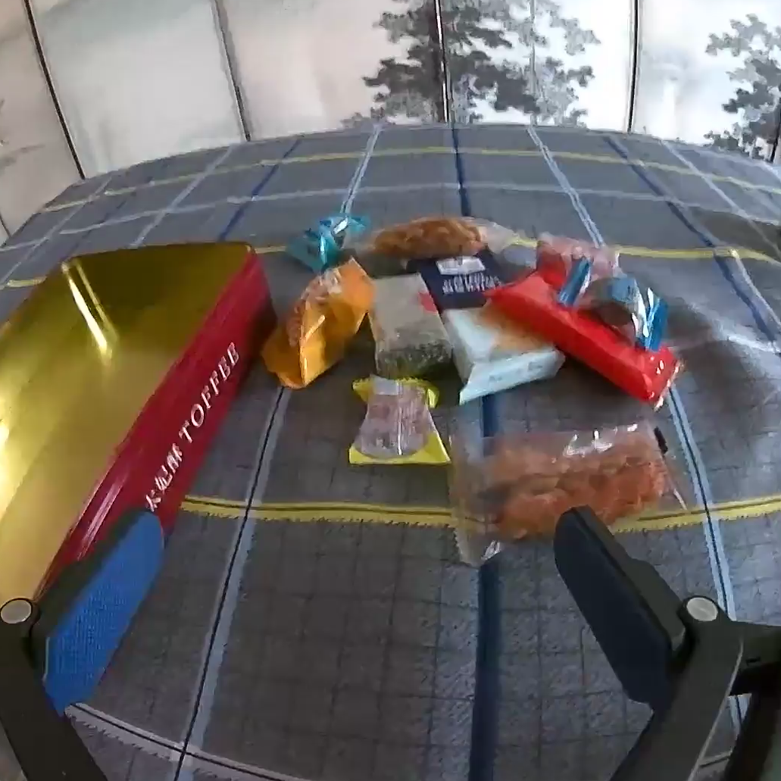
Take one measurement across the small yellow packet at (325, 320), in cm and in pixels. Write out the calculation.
Real size ≈ 7.6 cm
Edge pixels: (280, 381), (363, 269)
Size in the image = √((363 − 280)² + (381 − 269)²) = 139 px
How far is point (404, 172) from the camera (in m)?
0.443
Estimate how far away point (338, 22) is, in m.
0.820
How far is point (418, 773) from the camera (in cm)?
10.9
